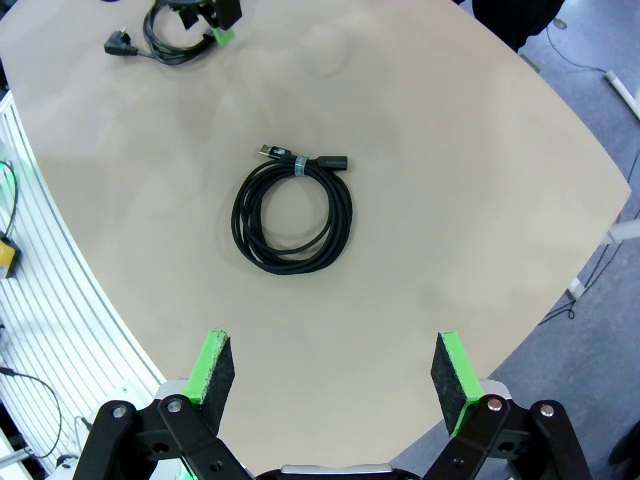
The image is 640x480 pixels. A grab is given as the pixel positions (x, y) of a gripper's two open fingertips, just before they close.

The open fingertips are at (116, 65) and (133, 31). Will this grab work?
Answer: Yes

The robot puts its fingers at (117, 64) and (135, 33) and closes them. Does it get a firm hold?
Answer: Yes

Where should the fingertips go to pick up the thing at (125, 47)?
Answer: [[122, 64], [138, 33]]

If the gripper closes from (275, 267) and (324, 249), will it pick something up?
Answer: No

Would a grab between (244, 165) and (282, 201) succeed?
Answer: Yes

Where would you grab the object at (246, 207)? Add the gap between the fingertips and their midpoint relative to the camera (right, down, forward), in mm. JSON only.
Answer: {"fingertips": [[314, 196], [358, 160]], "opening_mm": 61, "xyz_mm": [16, -76, 382]}

